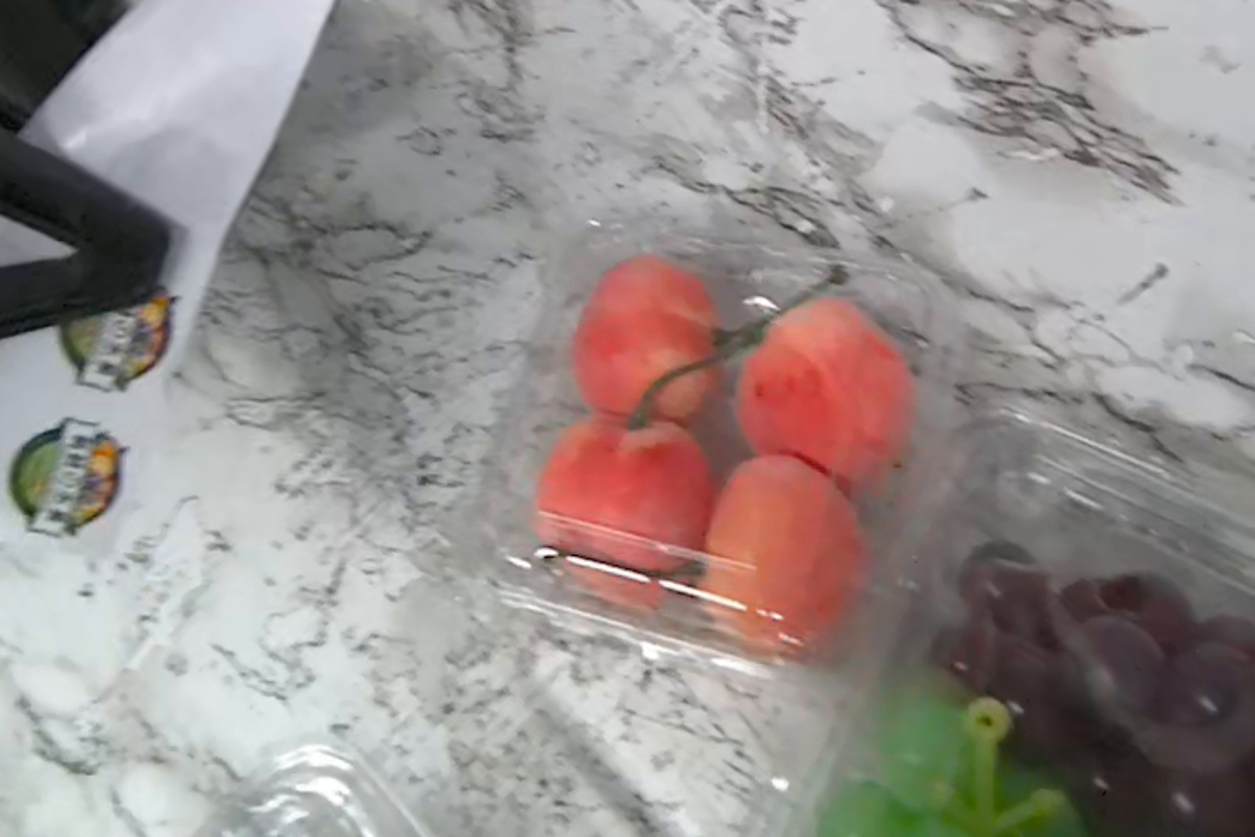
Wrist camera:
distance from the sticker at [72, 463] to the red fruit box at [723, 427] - 0.149 m
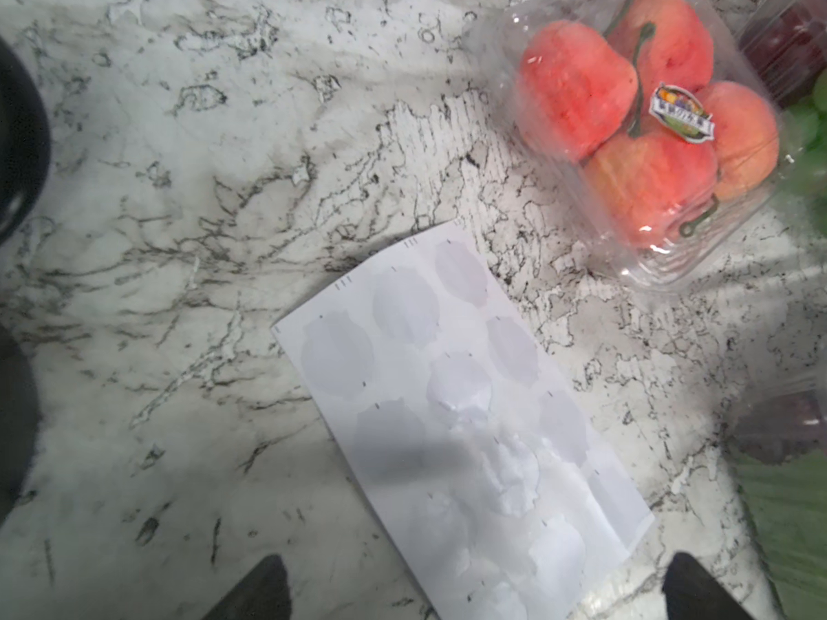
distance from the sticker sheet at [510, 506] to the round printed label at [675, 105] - 0.130 m
